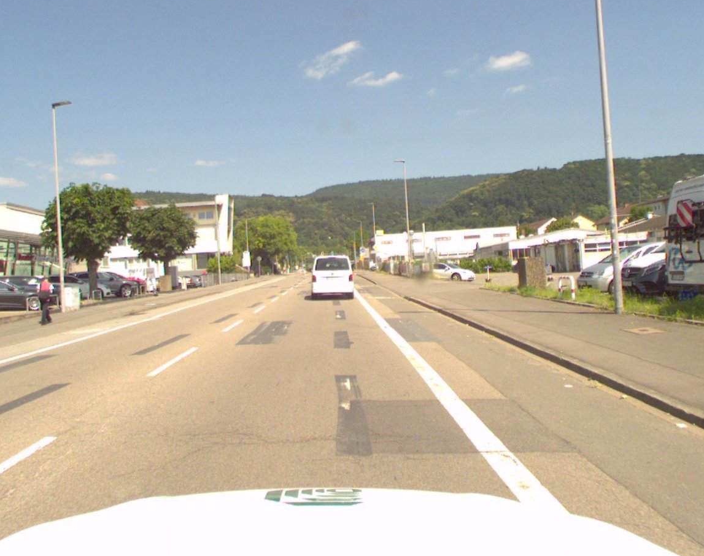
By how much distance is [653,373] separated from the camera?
737 cm

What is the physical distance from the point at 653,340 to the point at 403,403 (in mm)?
4982

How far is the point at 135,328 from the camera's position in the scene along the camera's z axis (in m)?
17.5

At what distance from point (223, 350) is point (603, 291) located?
11.5m

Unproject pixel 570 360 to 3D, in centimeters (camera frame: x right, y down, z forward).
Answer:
(305, 115, 876)

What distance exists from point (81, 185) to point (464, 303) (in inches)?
794

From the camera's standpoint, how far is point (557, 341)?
10263mm

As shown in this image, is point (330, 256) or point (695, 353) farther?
point (330, 256)

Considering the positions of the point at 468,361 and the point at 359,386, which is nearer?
the point at 359,386

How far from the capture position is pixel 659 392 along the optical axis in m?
6.52

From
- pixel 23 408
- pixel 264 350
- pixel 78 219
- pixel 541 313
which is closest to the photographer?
pixel 23 408

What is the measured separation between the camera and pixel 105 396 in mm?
7353

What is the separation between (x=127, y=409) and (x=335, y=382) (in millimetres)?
2629

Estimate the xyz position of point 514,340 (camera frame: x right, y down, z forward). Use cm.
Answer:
(290, 112, 1120)

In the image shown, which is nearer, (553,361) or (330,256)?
(553,361)

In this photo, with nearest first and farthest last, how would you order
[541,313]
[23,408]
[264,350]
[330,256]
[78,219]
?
1. [23,408]
2. [264,350]
3. [541,313]
4. [330,256]
5. [78,219]

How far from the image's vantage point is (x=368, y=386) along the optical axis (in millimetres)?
7516

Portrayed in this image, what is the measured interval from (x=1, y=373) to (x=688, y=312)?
12433 mm

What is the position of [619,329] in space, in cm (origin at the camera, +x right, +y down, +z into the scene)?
(472, 90, 1109)

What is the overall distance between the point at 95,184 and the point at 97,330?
15280 millimetres

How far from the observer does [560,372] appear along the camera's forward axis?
8306mm

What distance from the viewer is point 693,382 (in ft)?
22.1

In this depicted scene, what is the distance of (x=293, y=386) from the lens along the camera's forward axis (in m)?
7.53
